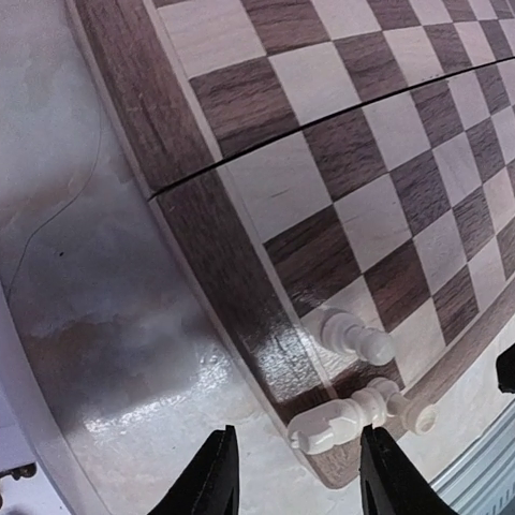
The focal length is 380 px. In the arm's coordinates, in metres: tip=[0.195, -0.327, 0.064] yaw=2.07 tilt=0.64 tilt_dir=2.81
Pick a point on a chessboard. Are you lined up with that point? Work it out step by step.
Chessboard: at (355, 156)
Going straight down, the gripper lands at: (227, 380)
Gap right in the image ≈ 0.044 m
Gap up in the image ≈ 0.087 m
Image right, in the arm's axes = (cos(yaw), sin(yaw)) = (cos(2.07), sin(2.07)) = (-0.479, 0.878)
Image up, in the arm's axes = (-sin(yaw), cos(yaw)) = (-0.878, -0.479)
Move = gap right · image right + gap up · image up = 0.044 · (-0.479, 0.878) + 0.087 · (-0.878, -0.479) = (-0.097, -0.003) m
Target = tip + move = (0.195, -0.327) + (-0.097, -0.003) = (0.098, -0.330) m
Distance to move = √((-0.097)² + (-0.003)²) = 0.097 m
Lined up (within 0.02 m)? 0.097 ≥ 0.02, so no
